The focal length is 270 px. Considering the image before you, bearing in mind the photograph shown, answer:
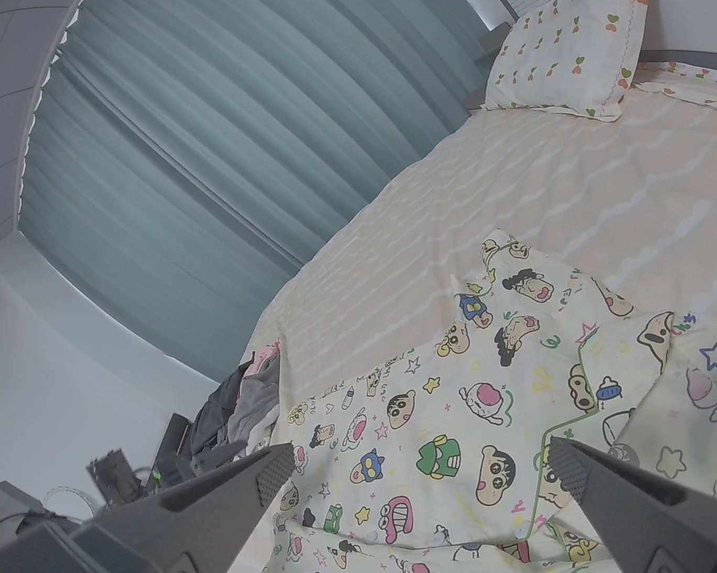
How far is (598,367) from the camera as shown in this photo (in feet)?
0.471

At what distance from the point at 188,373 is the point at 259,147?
205.6 centimetres

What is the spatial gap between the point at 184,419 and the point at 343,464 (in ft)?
8.132

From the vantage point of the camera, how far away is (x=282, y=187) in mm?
1517

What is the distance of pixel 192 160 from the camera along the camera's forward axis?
1.424 m

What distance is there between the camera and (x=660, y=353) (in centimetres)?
10.9

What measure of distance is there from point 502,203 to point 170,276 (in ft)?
7.152

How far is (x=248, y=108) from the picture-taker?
128.2cm

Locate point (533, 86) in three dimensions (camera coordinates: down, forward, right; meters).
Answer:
(-0.543, 0.527, 0.425)

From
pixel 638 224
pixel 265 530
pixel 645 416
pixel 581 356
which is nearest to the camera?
pixel 645 416

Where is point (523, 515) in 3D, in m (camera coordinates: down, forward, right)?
(0.174, 0.136, 0.117)

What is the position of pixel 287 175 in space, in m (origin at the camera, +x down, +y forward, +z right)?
(-0.616, 1.478, -0.408)

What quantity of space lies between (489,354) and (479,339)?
0.026m

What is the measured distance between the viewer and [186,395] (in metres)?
2.201

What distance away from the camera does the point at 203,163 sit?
143.5 cm

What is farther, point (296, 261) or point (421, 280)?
point (296, 261)

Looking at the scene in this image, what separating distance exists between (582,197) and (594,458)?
0.369 metres

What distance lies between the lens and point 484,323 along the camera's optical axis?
28.5 centimetres

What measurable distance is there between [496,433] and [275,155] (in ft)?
5.240

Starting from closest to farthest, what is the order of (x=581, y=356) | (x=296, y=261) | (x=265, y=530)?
(x=581, y=356)
(x=265, y=530)
(x=296, y=261)

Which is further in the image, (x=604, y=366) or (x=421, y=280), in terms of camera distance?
(x=421, y=280)

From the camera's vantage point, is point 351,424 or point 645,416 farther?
point 351,424

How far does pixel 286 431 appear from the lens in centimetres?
50.9
